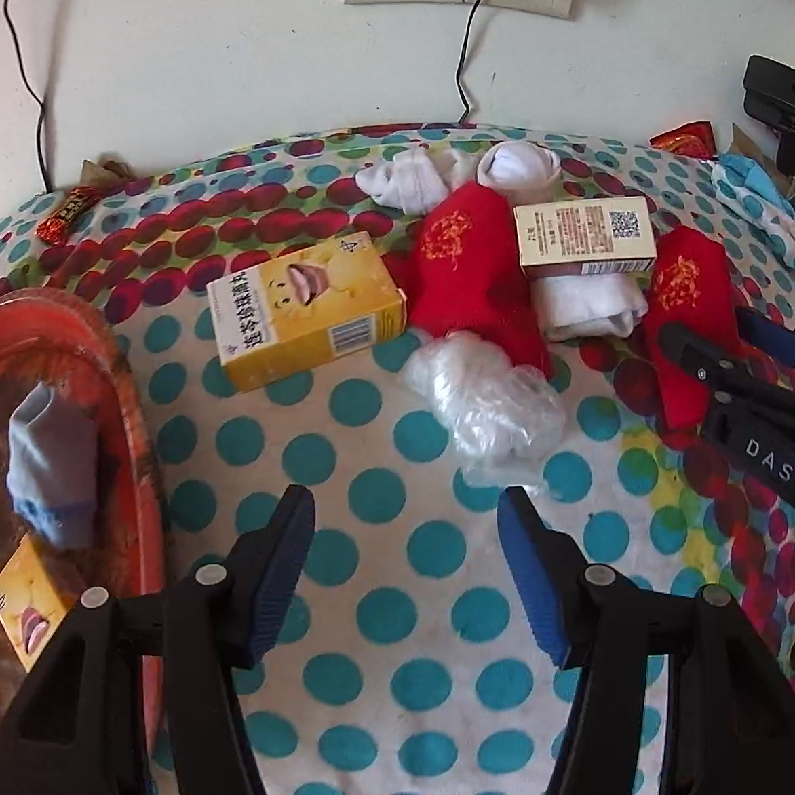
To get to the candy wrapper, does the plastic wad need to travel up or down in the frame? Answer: Up.
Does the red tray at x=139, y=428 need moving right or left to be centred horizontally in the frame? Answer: Right.
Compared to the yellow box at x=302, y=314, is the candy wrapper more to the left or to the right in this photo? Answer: Left.
